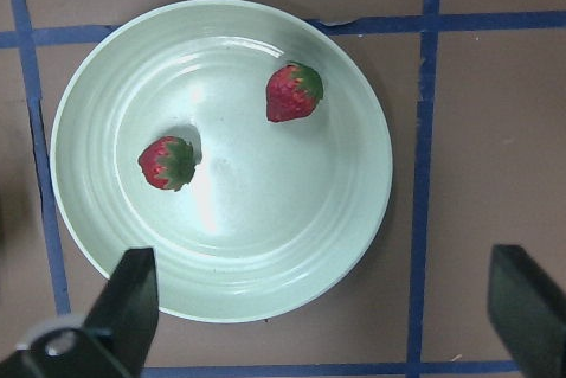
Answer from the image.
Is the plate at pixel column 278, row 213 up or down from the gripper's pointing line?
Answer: down
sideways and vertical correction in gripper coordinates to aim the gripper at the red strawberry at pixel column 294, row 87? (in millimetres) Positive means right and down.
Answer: [-8, -28]
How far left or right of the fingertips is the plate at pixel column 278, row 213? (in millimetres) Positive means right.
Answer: -17
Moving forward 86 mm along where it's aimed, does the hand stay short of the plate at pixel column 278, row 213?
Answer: yep
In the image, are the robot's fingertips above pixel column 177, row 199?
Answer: nope
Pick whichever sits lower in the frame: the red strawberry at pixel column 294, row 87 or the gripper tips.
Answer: the gripper tips
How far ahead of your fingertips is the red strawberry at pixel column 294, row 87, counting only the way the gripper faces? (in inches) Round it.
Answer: 6
